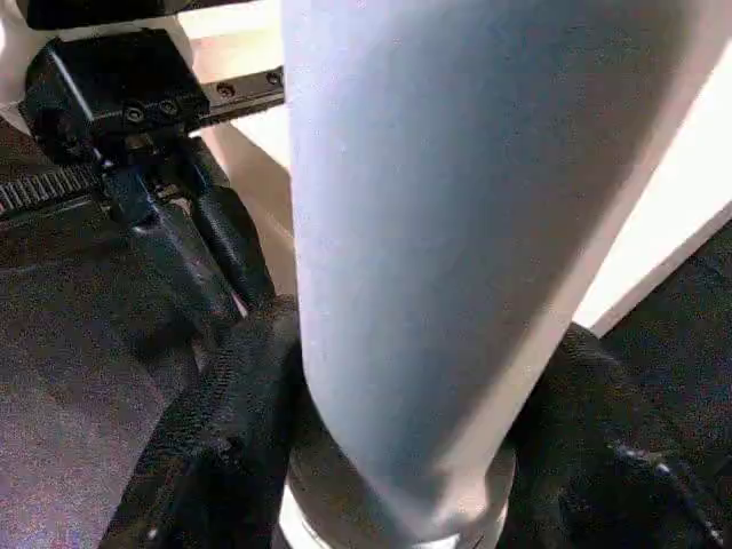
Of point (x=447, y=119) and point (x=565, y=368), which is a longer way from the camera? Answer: point (x=565, y=368)
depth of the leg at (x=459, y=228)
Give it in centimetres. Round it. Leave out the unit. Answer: 5
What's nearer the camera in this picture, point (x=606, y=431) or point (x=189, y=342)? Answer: point (x=606, y=431)
